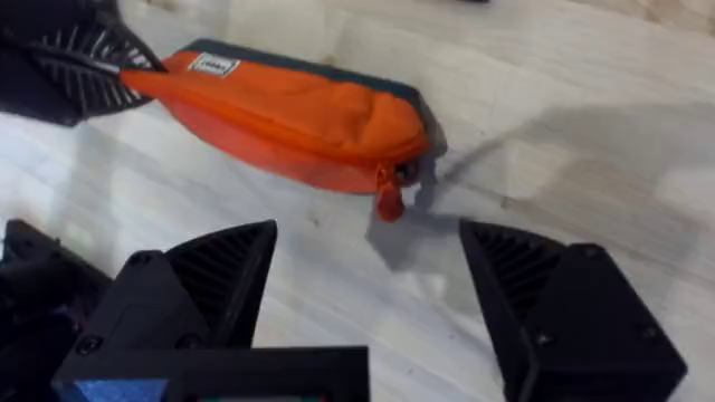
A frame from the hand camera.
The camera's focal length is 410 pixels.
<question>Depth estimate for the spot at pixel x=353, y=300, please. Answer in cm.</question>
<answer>Maybe 34.5 cm.</answer>
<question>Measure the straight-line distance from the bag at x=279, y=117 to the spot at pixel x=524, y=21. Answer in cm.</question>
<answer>Around 17.5 cm.</answer>
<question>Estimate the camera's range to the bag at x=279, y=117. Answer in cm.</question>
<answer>Depth: 24.9 cm.</answer>
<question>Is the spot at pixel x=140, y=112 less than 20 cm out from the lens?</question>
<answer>No</answer>
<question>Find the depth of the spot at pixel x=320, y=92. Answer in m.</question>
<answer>The camera is 0.277 m from the spot at pixel x=320, y=92.</answer>
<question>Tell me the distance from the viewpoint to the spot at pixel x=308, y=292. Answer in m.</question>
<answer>Roughly 0.360 m.</answer>
